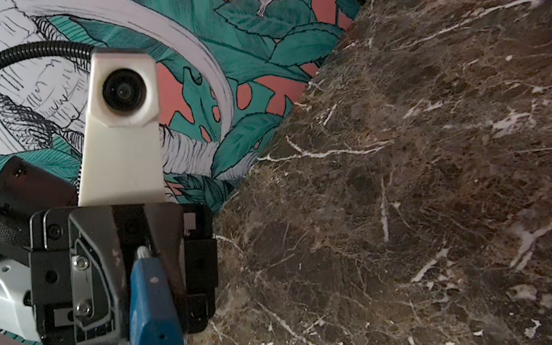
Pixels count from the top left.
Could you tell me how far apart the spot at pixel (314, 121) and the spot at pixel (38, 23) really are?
My estimate is 48.8 centimetres.

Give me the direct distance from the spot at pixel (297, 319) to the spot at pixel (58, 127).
It's about 50.3 centimetres.

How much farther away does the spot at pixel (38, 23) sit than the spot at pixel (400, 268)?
That's about 18.1 centimetres.

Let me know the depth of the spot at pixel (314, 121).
Depth: 67.8 centimetres.

